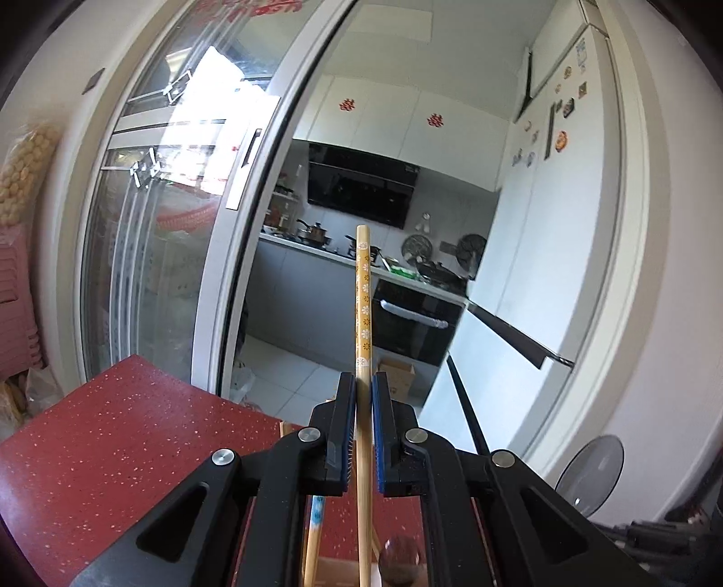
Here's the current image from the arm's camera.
Is a yellow flower-patterned chopstick visible? Write 1 for yes and 0 for no. 1
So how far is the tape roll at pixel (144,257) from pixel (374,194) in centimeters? not in this picture
